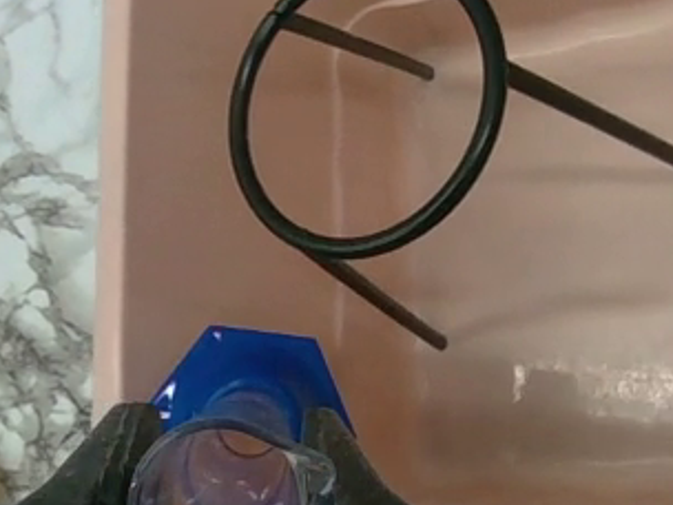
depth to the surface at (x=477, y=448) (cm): 35.1
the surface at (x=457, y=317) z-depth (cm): 36.3
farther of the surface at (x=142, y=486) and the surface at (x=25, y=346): surface at (x=25, y=346)
